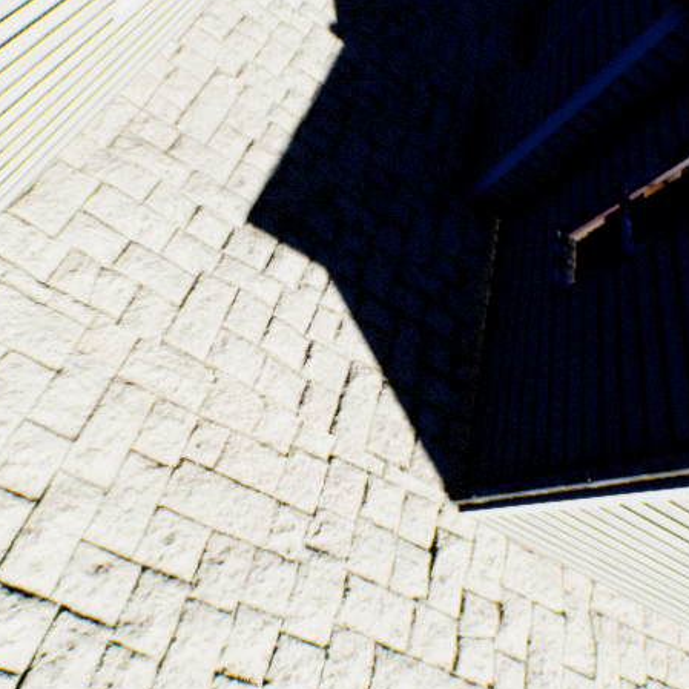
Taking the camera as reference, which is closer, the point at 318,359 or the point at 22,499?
the point at 22,499

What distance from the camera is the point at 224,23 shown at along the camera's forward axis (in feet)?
19.1

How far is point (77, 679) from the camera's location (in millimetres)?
3086

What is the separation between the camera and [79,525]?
334 cm

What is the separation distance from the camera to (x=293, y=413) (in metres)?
4.42

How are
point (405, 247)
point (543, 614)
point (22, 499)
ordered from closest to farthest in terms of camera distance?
point (22, 499)
point (543, 614)
point (405, 247)

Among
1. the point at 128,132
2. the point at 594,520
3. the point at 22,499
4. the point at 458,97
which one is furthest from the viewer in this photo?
the point at 458,97

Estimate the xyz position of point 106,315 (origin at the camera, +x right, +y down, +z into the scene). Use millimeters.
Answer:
(-1976, -249, 3894)

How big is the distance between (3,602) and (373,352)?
3.53 m

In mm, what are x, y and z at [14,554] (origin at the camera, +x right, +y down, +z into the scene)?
(-2138, 1347, 3112)

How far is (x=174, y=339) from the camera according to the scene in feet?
13.5

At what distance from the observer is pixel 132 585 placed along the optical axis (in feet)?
11.1

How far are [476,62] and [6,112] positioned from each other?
7859 mm

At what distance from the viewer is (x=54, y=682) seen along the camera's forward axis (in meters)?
3.03

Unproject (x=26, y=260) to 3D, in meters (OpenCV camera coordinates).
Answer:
(-2.58, -0.69, 3.73)

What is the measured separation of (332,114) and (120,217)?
3.24 m

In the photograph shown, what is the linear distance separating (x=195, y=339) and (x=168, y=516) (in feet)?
4.67

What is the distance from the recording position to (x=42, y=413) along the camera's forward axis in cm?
344

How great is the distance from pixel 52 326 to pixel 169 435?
1253 mm

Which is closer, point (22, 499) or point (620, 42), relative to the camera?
point (22, 499)

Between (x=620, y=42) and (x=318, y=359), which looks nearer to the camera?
(x=318, y=359)

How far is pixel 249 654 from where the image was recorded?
11.9 ft

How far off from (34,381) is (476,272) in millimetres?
5017
